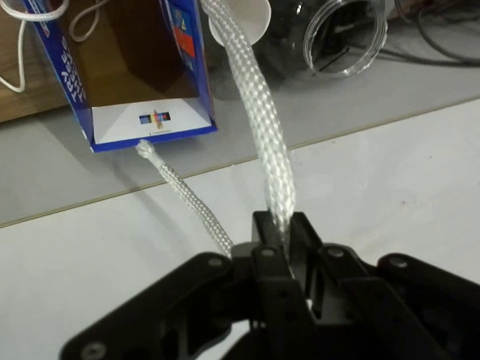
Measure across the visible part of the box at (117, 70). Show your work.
Physical size ≈ 16.3 cm
Opposite edges: (59, 80), (203, 57)
Size in pixels = sqrt((203 - 59)^2 + (80 - 57)^2) = 146 px
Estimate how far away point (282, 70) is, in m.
0.644
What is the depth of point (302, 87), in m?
0.659
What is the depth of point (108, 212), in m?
0.507
